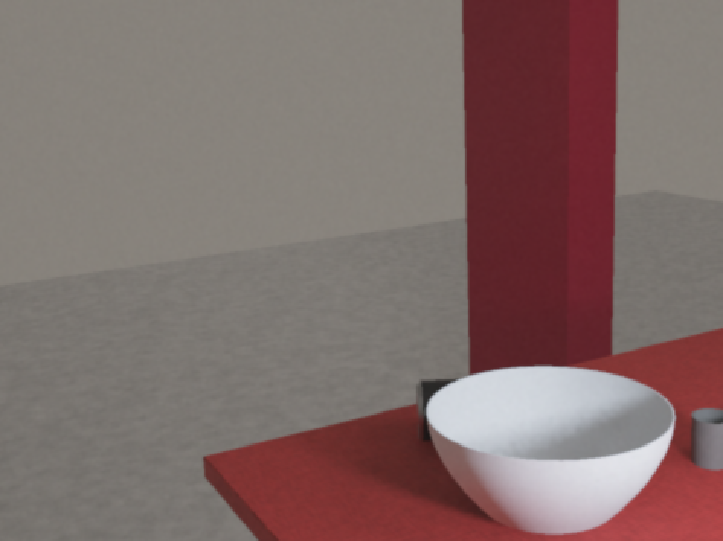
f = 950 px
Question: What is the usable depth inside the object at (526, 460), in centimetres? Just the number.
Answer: 10.2

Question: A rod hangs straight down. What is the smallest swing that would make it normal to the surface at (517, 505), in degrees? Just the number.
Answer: 59

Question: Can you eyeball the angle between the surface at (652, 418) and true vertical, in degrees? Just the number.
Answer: 18

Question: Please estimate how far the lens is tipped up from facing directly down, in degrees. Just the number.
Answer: 76

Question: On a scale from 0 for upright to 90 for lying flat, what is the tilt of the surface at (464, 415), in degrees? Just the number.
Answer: 23

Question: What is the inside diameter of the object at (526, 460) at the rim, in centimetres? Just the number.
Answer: 25.0

